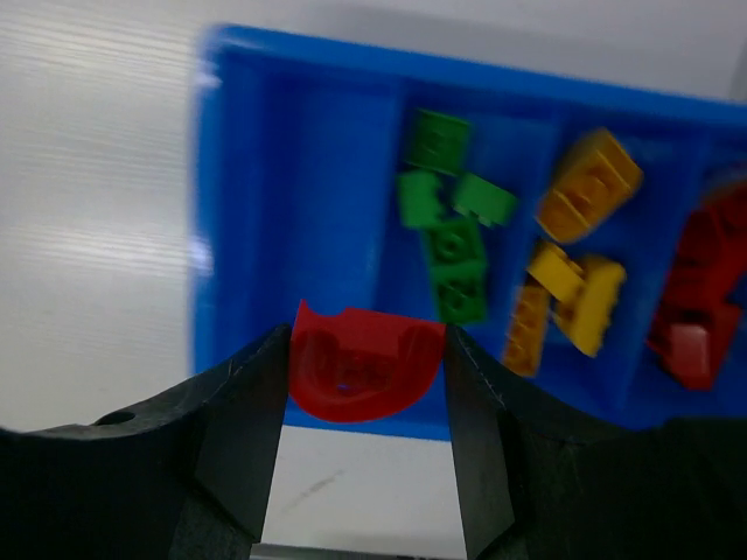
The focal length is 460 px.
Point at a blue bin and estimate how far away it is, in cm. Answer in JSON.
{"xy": [305, 116], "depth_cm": 28.5}
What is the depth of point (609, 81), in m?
0.284
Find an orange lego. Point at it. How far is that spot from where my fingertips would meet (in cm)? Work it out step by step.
Where the fingertips would meet: at (366, 334), depth: about 14.9 cm
Orange lego: at (598, 175), depth: about 26.0 cm
Ahead = object depth - fingertip depth = 26.0 - 14.9 = 11.1 cm
Right of the fingertips: about 12.8 cm
Down from the fingertips: about -7.7 cm
Total distance = sqrt(ahead^2 + right^2 + down^2) = sqrt(11.1^2 + 12.8^2 + (-7.7)^2) = 18.6 cm
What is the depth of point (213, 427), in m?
0.082
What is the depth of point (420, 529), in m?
0.392
